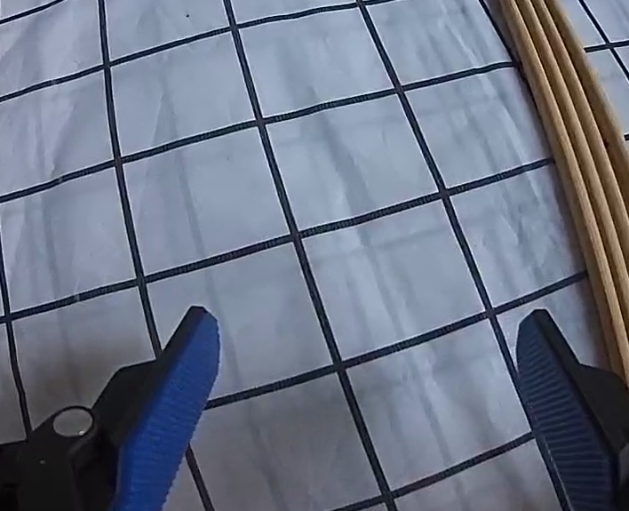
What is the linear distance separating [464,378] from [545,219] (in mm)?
57

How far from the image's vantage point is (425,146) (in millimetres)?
167

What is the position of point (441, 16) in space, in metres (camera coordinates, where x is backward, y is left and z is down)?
(-0.181, -0.046, -0.087)

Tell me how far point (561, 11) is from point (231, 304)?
0.524 feet

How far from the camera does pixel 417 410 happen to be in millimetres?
146

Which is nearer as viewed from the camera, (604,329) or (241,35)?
(604,329)

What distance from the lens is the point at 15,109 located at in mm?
167

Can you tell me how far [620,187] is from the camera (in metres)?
0.162

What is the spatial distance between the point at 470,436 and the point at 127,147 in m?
0.135

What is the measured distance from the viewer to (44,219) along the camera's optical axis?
0.158 meters

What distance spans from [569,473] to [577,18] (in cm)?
17.8

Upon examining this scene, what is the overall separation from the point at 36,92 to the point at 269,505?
6.01 inches

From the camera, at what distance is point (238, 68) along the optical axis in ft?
0.564

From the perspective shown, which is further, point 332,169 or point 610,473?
point 332,169

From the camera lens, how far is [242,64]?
0.172 metres

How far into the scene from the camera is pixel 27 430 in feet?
0.460

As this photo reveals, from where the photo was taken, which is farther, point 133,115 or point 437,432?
point 133,115

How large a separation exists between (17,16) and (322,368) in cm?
17.4

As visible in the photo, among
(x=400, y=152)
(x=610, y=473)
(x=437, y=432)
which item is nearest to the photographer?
(x=610, y=473)

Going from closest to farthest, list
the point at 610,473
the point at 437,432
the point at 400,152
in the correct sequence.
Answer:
the point at 610,473 → the point at 437,432 → the point at 400,152

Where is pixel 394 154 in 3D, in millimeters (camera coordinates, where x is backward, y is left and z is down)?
(-166, -25, -31)

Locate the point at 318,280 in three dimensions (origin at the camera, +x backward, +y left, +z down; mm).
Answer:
(-155, -1, 7)

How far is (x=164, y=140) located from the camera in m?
0.165
